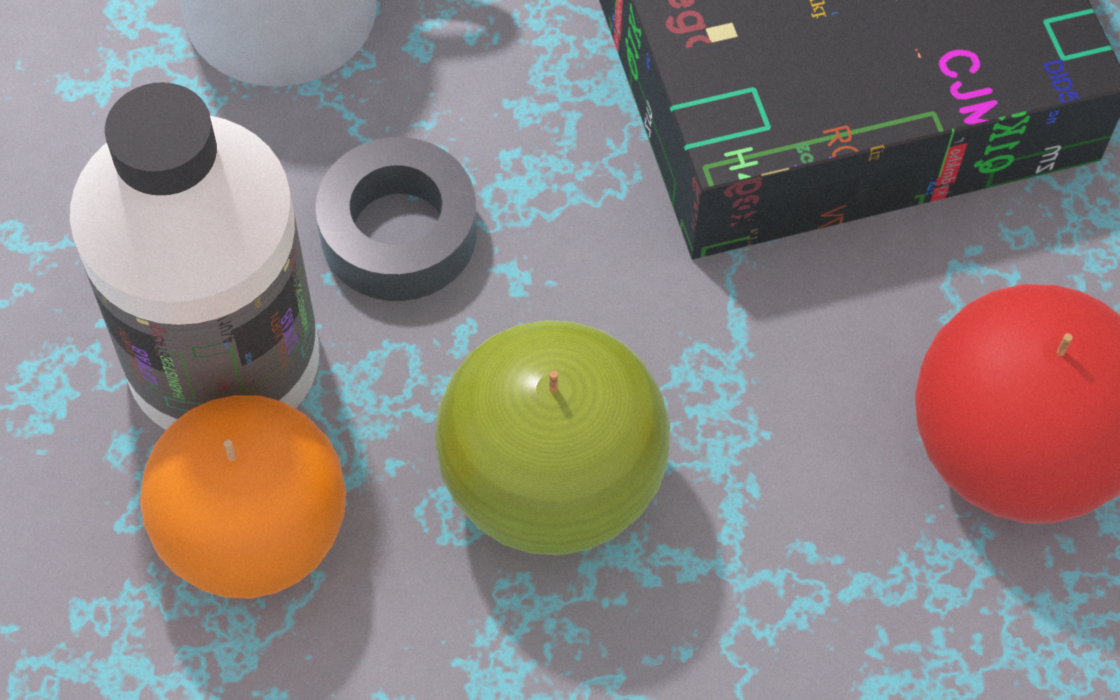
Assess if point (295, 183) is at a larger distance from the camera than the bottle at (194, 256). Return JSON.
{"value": true}
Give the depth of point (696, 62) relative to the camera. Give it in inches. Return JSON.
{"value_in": 28.8}
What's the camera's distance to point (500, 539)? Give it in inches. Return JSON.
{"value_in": 26.3}
